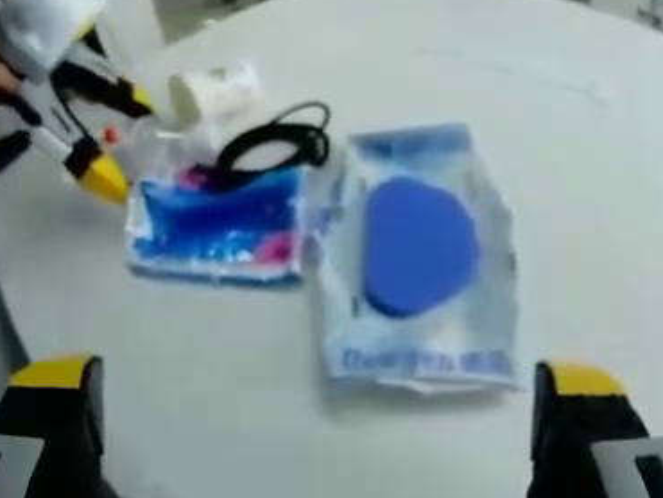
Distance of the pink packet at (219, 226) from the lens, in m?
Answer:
0.26 m
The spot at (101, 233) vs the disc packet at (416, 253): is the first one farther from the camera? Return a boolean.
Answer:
true
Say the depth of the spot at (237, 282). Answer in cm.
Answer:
24 cm
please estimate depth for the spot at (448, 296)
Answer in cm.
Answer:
21 cm
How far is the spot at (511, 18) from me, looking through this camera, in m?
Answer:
0.56 m
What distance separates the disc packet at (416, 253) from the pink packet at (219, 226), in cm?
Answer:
14 cm
